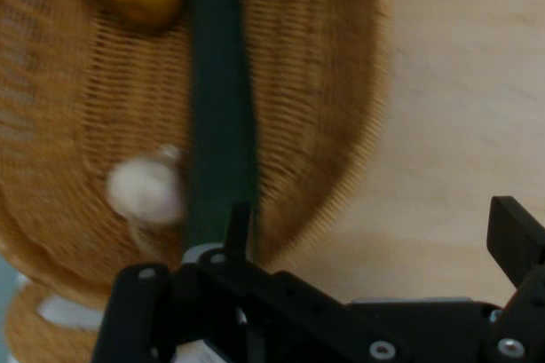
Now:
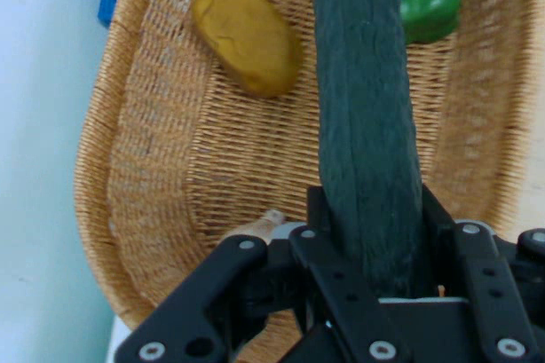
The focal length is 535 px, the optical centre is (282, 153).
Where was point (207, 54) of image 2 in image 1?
[86, 0]
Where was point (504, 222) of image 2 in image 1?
[376, 107]
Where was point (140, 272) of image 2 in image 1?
[29, 218]
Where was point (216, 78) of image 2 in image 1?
[98, 23]
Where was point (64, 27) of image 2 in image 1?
out of view
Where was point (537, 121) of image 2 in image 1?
[410, 31]
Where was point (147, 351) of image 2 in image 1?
on the gripper
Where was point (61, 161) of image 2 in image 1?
out of view
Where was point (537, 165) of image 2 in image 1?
[414, 71]
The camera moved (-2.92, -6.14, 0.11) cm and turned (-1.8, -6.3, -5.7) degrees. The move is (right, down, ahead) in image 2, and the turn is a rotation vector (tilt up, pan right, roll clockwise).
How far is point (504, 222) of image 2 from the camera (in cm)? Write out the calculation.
Match in image 1: (376, 107)
Lens distortion: small
Corrected for the turn = (376, 107) rotated by (1.8, 6.3, 5.7) degrees = (444, 101)
Parallax in y = 101 - 222 = -121 px
Pixels from centre = 101 - 153 = -52 px
Depth = (focal length * move down - pixels from centre * move ahead) / parallax = (535 * (-6.14) - (-52) * 0.11) / (-121) = (-3284.9 - (-5.72)) / (-121) = -3279.18 / (-121) = 27.1 cm
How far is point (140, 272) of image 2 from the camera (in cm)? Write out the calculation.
Match in image 1: (29, 218)
Lens distortion: small
Corrected for the turn = (29, 218) rotated by (1.8, 6.3, 5.7) degrees = (94, 177)
Parallax in y = 177 - 272 = -95 px
Pixels from centre = 177 - 153 = 24 px
Depth = (focal length * move down - pixels from centre * move ahead) / parallax = (535 * (-6.14) - 24 * 0.11) / (-95) = (-3284.9 - 2.64) / (-95) = -3287.54 / (-95) = 34.6 cm
